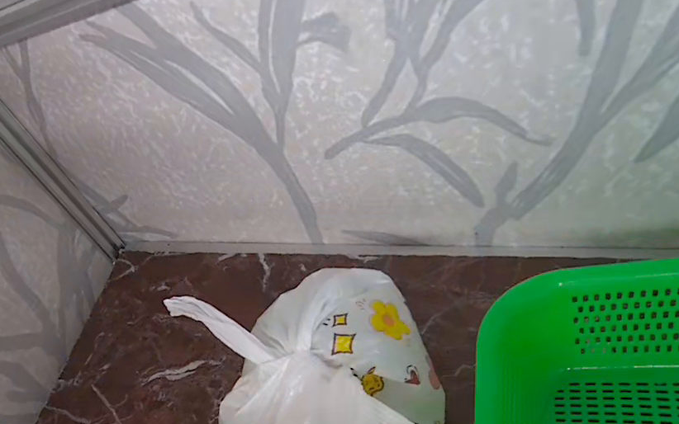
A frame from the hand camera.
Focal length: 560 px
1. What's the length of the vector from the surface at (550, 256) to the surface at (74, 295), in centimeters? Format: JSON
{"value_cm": 68.9}
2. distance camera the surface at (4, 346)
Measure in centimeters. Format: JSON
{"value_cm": 74.2}
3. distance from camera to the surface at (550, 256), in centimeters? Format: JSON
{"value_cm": 65.3}
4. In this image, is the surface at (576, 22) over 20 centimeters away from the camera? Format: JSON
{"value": true}
